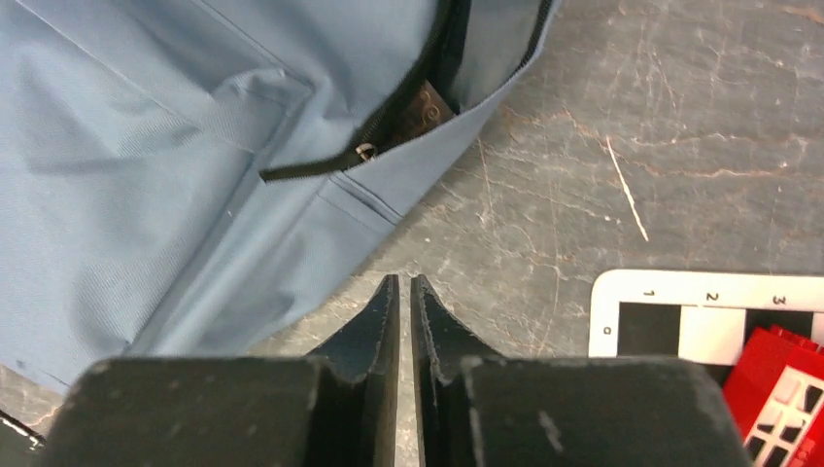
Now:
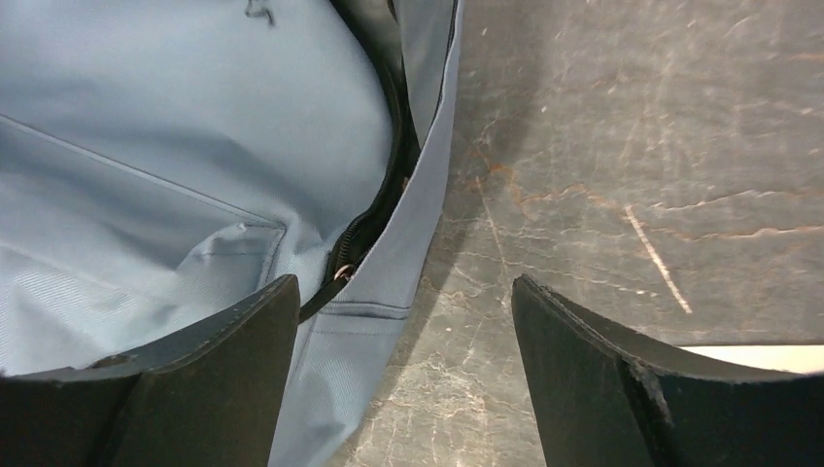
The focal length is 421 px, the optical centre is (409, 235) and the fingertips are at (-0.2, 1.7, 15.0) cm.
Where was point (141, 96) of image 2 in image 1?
out of view
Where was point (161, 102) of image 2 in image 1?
out of view
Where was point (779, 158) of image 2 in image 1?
[749, 105]
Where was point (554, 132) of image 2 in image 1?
[550, 58]
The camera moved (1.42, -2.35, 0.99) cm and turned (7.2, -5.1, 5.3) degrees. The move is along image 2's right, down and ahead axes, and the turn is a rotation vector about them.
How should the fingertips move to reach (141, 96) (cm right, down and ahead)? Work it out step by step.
Same point in image 1: out of view, so can't triangulate
Depth ≈ 24.7 cm
Right of the camera ≈ -15.9 cm
Down from the camera ≈ -8.2 cm
Offset = (right, down, depth) - fingertips = (-15.9, -8.2, 24.7) - (-0.2, 1.7, 15.0) = (-15.7, -9.9, 9.7) cm
Between the fingers? no
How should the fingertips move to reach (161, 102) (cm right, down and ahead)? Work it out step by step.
Same point in image 1: out of view, so can't triangulate
Depth ≈ 24.7 cm
Right of the camera = (x - centre x) · depth / focal length = (161 - 409) · 24.7 / 421 = -14.6 cm
Down from the camera = (y - centre y) · depth / focal length = (102 - 235) · 24.7 / 421 = -7.8 cm
Offset = (right, down, depth) - fingertips = (-14.6, -7.8, 24.7) - (-0.2, 1.7, 15.0) = (-14.4, -9.5, 9.7) cm
Between the fingers? no
